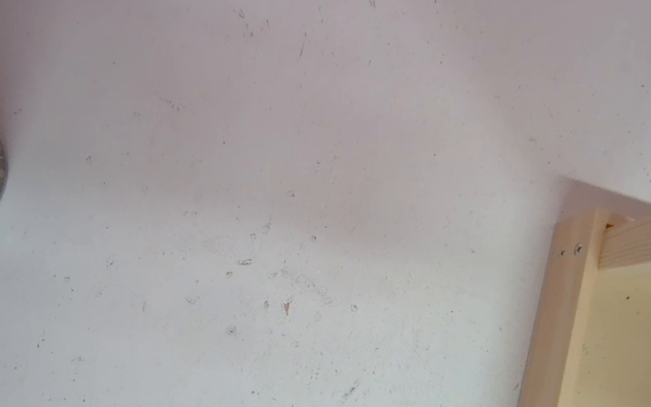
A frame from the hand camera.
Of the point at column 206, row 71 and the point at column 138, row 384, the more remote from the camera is the point at column 206, row 71.
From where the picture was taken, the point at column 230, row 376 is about 9.5 inches away.
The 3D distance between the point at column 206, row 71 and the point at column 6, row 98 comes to 4.9 inches.
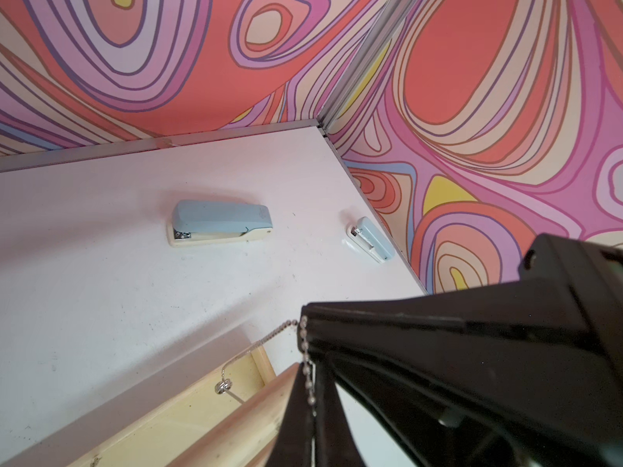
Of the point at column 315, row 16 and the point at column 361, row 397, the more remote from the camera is the point at column 315, row 16.
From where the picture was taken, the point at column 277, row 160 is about 21.3 inches away.
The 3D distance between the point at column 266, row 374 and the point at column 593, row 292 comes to 13.3 inches.
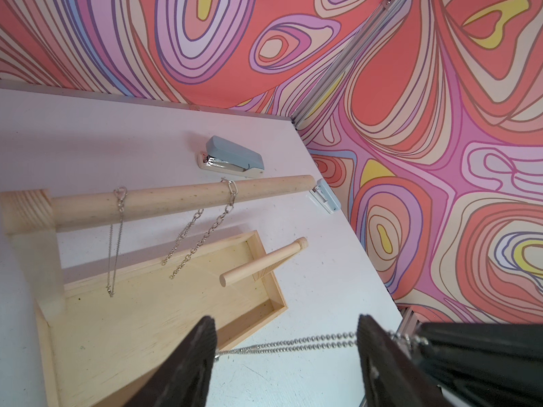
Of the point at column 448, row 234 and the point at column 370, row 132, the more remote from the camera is the point at column 370, row 132.
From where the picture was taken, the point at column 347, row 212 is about 31.8 inches away.
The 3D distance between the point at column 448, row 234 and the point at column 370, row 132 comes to 14.0 inches.
